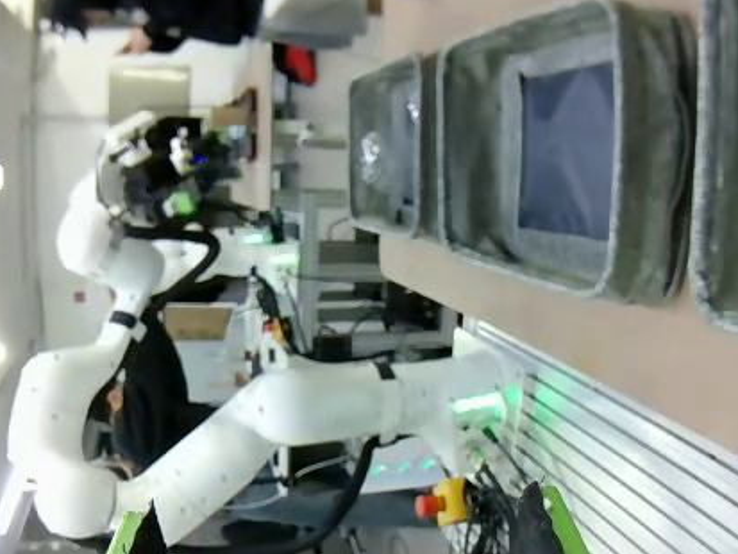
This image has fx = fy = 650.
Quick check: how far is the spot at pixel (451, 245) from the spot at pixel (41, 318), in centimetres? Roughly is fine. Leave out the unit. 488
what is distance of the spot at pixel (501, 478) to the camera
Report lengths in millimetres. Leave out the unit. 969
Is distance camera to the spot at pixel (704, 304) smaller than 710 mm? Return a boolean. true
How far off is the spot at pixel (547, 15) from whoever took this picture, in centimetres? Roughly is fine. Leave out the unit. 49
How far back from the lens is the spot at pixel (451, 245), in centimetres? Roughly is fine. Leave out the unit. 68
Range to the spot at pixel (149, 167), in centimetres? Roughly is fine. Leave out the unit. 89
